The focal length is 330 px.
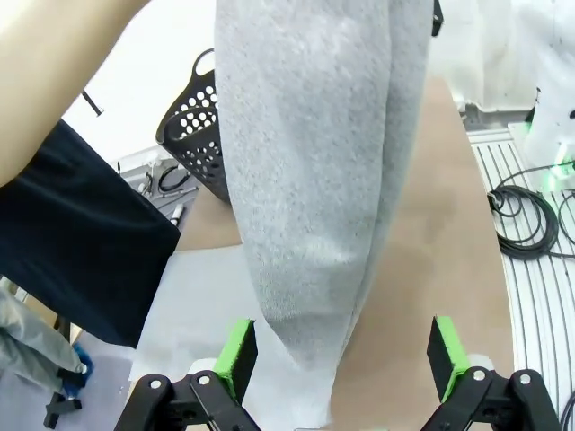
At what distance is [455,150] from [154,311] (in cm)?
63.6

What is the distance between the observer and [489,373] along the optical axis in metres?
0.079

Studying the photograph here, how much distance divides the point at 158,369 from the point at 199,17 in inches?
66.82

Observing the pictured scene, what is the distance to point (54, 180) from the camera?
1.510 feet

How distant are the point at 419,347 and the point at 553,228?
1.354 feet

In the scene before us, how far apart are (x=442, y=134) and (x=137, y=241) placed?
2.090 ft

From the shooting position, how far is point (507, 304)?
352 mm

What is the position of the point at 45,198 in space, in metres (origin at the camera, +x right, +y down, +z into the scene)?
(-0.400, -0.035, 0.432)

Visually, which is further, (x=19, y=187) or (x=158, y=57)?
(x=158, y=57)

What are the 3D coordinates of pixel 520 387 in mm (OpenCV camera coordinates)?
(69, 50, 69)

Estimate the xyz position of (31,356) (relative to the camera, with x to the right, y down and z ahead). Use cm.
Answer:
(-150.8, 81.0, 136.3)

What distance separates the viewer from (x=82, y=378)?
1.572 m

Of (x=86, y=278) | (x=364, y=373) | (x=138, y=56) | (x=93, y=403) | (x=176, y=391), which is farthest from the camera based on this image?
(x=138, y=56)

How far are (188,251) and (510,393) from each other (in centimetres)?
61.1

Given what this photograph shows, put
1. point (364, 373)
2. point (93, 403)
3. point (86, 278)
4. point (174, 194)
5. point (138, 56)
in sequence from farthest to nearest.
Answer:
point (174, 194) → point (138, 56) → point (93, 403) → point (86, 278) → point (364, 373)

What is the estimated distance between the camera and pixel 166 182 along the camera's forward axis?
2.437m

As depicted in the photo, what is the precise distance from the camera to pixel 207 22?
1501mm

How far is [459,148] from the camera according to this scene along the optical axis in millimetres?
537

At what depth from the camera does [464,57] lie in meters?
1.426

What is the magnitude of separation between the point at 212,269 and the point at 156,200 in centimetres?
200.5

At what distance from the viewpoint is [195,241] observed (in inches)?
24.86

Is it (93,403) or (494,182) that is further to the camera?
(93,403)

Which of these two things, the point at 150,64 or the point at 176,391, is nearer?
the point at 176,391
